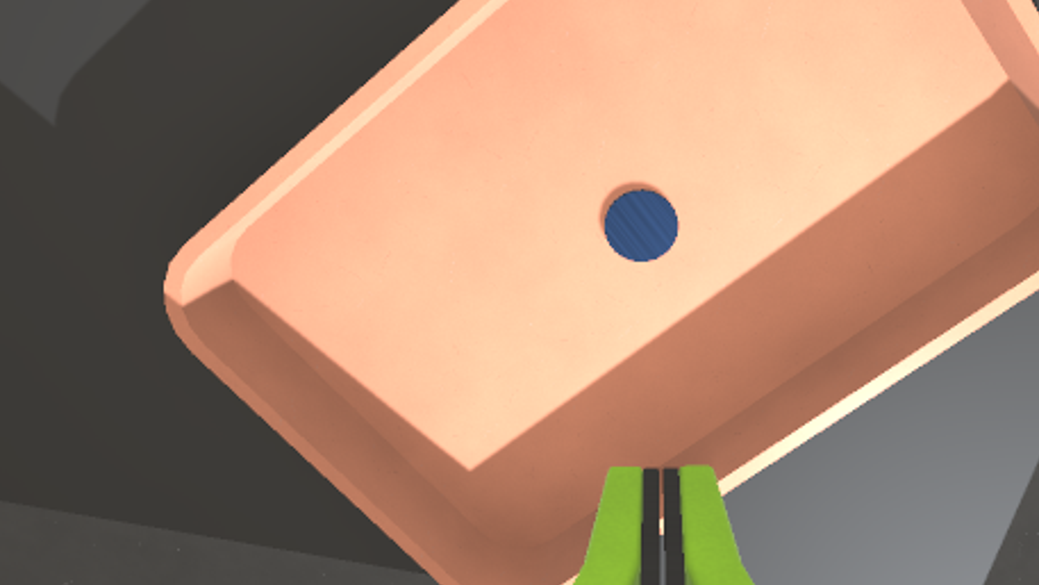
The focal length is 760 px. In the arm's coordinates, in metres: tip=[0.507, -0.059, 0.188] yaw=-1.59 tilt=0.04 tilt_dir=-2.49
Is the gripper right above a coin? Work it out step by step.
Coin: pixel (642, 226)
Going straight down, the gripper lands at: (646, 239)
Gap right in the picture ≈ -0.001 m
Gap up in the picture ≈ 0.005 m
Picture right, in the arm's axes = (cos(yaw), sin(yaw)) = (cos(-1.59), sin(-1.59)) = (-0.019, -1.000)
Picture up, in the arm's axes = (-sin(yaw), cos(yaw)) = (1.000, -0.019)
Move = gap right * picture right + gap up * picture up = -0.001 * (-0.019, -1.000) + 0.005 * (1.000, -0.019) = (0.005, 0.001) m
Target = tip + move = (0.507, -0.059) + (0.005, 0.001) = (0.512, -0.058) m
Length of the move = sqrt(0.005^2 + 0.001^2) = 0.005 m
Lined up (within 0.02 m)? 0.005 < 0.02, so yes
